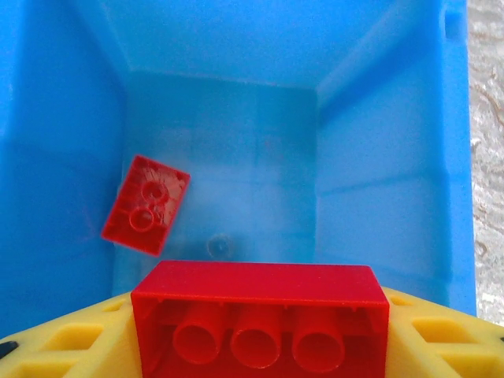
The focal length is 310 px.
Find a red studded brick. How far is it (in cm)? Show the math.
Location: (260, 295)
Edges: (135, 319), (388, 319)
Apparent span = 388 - 135 = 253 px
Real span ≈ 5.9 cm
Depth = focal length * real span / apparent span = 310 * 5.9 / 253 = 7.2 cm
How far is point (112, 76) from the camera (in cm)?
15.9
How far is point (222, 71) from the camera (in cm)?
19.3
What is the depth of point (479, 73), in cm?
24.4
